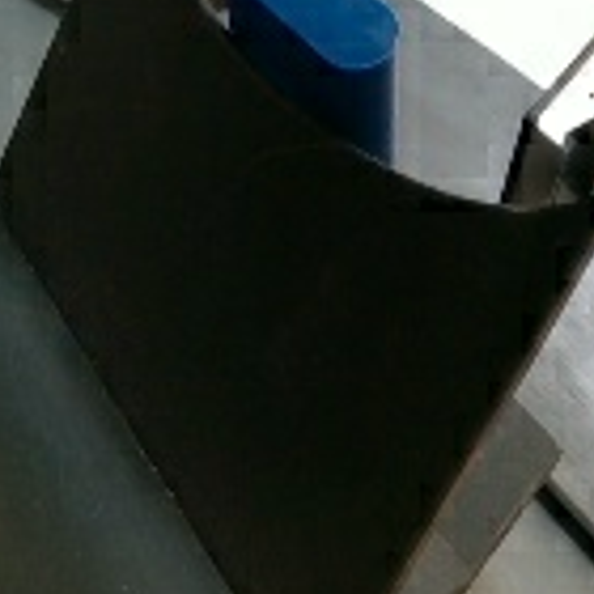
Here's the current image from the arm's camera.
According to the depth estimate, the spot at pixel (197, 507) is twelve centimetres from the camera.
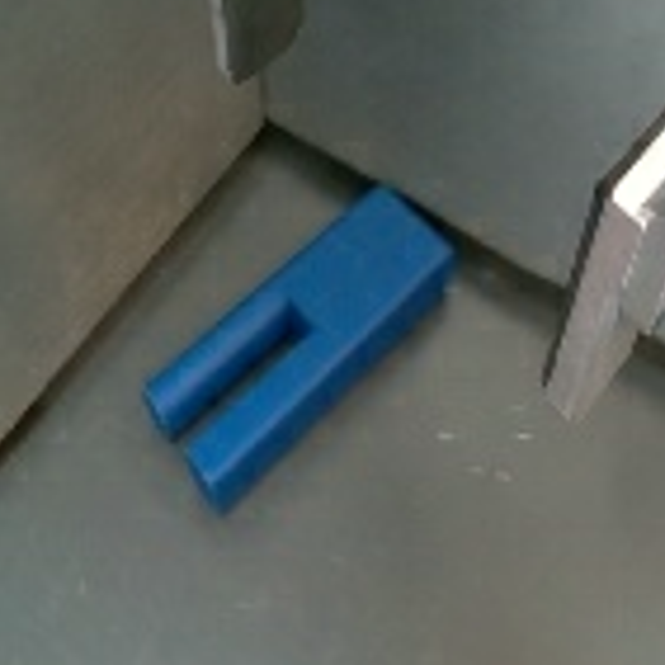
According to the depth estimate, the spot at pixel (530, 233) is twenty-five centimetres from the camera.
